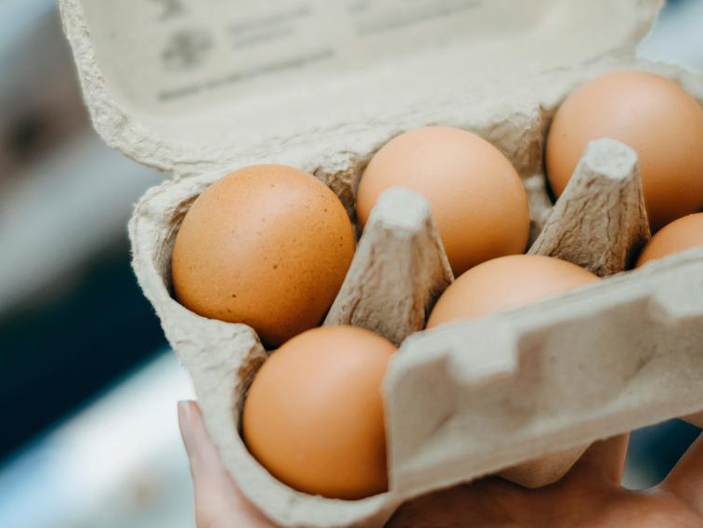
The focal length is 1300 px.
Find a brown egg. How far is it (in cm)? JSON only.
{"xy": [263, 250], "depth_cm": 27.7}
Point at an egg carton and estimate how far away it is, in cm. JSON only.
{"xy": [379, 13], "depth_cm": 33.9}
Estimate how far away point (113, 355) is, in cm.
42.1
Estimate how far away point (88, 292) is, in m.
0.411
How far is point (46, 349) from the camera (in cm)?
41.0
